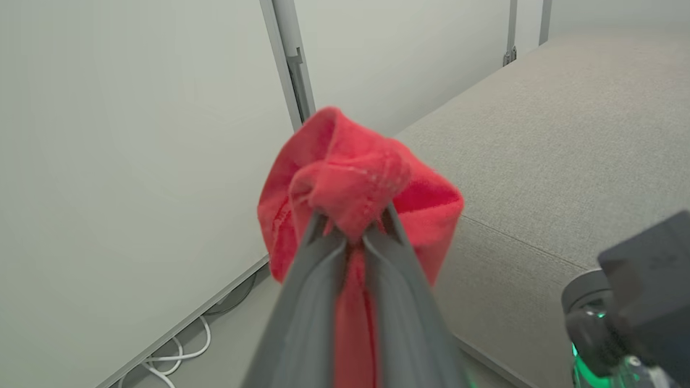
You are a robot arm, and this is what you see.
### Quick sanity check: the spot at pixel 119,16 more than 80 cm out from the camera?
no

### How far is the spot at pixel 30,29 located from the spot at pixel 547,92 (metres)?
approx. 0.835 m

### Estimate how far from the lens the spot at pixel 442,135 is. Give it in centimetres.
approx. 61.6 cm

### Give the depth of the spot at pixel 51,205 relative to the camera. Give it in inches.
approx. 21.1 in

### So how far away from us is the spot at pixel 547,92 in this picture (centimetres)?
approx. 65.4 cm

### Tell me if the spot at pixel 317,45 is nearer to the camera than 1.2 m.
yes

